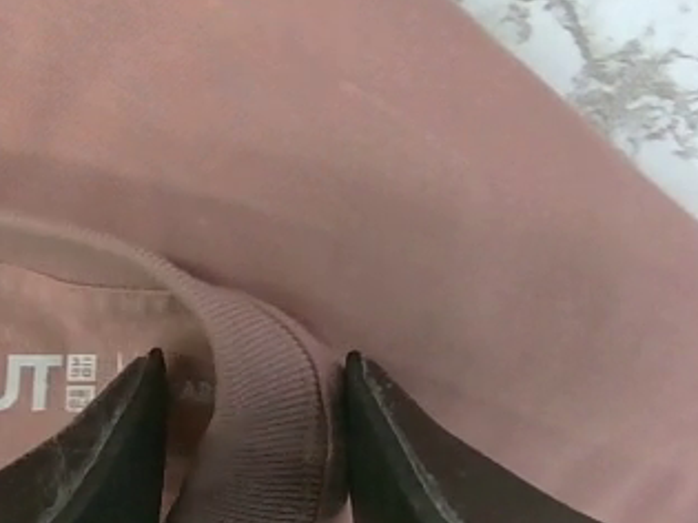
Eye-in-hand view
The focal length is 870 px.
Operator: What's the camera depth reading for the point at (129,355)? Report lengths in millimetres. Leave out the unit.
Robot: 149
Operator: What's the camera depth reading for the point at (670,182)? Report lengths in millimetres. Leave out the unit.
Robot: 185
Operator: What's the camera depth reading for the point at (160,482)? Report lengths in millimetres. Leave out the unit.
Robot: 140
Operator: What's the camera depth reading for the point at (118,5)? Report lengths in millimetres. Leave out the unit.
Robot: 133
Operator: What's the camera depth reading for the point at (63,466)? Report lengths in millimetres. Leave out the unit.
Robot: 96
Operator: What's the camera depth reading for the point at (116,127)? Report lengths in millimetres. Leave out the unit.
Robot: 138
Operator: Along the viewing direction, how far away is the point at (628,12)? Report lengths in millimetres. Leave out the unit.
Robot: 174
